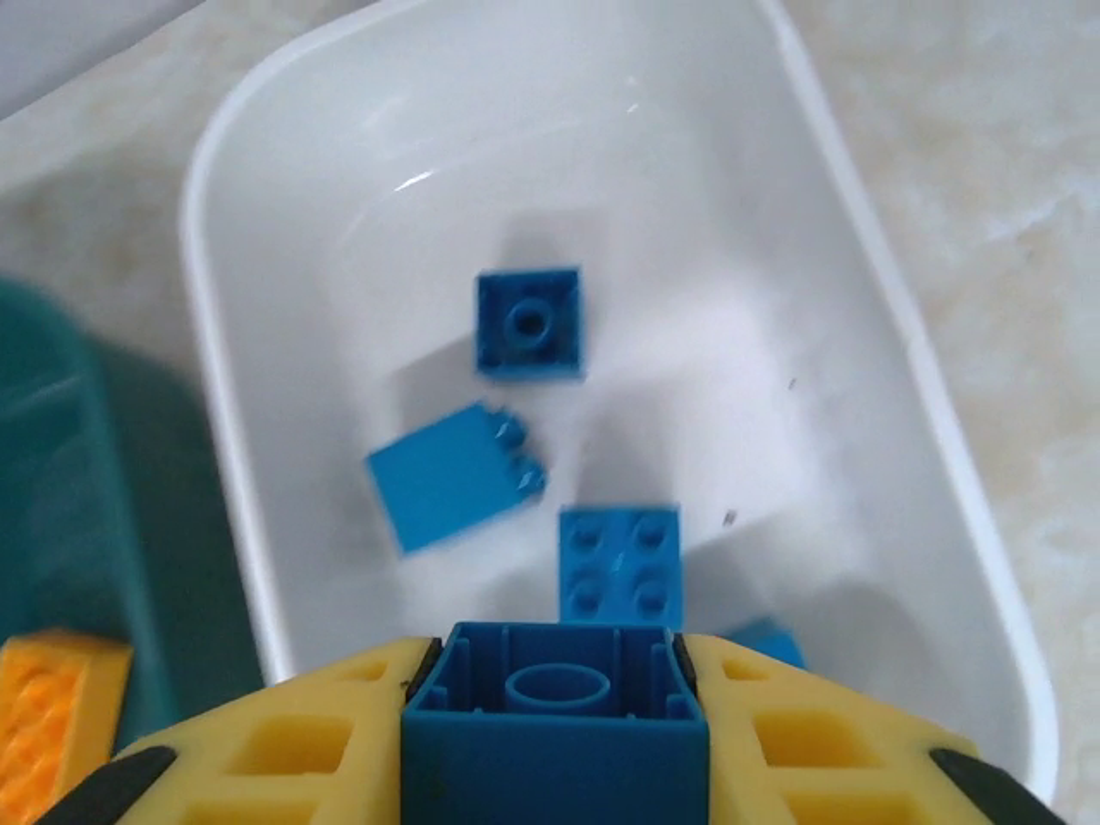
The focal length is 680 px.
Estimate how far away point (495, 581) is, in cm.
21.6
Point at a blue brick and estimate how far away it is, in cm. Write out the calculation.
Pixel: (621, 576)
Edge pixels: (559, 568), (679, 568)
Span in the image = 679 − 559 = 120 px
True span ≈ 3.1 cm
Depth = focal length × true span ÷ span in the image = 680 × 3.1 ÷ 120 = 17.6 cm
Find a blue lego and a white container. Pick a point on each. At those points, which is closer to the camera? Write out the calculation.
Blue lego: at (525, 726), depth ≈ 7.0 cm
White container: at (647, 141), depth ≈ 22.4 cm
Comparison: 7.0 < 22.4
Answer: blue lego
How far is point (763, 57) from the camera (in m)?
0.166
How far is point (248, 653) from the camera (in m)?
0.204
